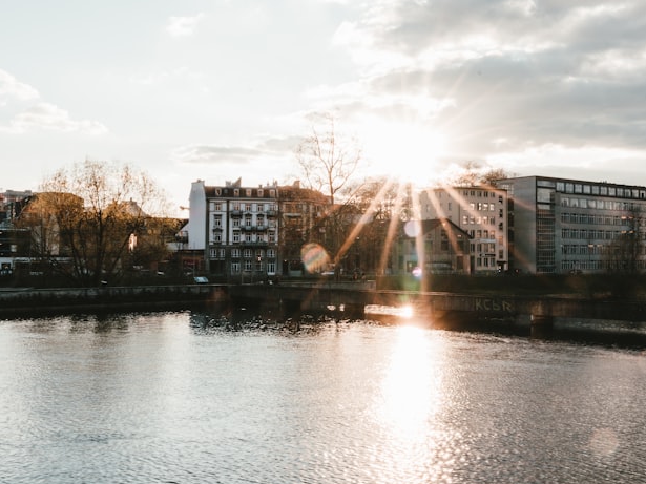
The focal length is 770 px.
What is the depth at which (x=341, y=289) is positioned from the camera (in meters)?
71.5

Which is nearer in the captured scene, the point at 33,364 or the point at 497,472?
the point at 497,472

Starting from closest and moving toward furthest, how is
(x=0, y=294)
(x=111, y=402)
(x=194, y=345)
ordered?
1. (x=111, y=402)
2. (x=194, y=345)
3. (x=0, y=294)

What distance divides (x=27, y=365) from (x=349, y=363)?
13.9m

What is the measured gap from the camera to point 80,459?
18.5m

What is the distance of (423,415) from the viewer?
2263cm

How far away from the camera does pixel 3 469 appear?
17.9m

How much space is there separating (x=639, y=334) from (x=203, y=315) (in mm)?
36771

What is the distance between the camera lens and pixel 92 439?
2051cm

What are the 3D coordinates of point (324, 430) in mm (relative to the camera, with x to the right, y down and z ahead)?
(74, 5029, 20838)

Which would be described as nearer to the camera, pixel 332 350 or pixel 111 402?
pixel 111 402

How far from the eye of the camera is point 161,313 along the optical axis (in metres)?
70.9

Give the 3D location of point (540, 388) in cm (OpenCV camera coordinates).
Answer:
(755, 512, 2620)

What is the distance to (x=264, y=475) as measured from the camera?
16.8 metres

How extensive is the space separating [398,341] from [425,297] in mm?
15613

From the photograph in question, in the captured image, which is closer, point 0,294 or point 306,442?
point 306,442

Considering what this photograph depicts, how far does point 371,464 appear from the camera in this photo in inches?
681

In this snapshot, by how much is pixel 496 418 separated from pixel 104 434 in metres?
10.6

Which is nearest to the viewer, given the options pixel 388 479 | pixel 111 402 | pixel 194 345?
pixel 388 479

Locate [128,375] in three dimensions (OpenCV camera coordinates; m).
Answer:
(-7.63, 5.29, 32.00)

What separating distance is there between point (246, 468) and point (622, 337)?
32727 millimetres

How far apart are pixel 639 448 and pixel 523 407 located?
18.1 ft

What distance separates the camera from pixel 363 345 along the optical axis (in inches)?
1645
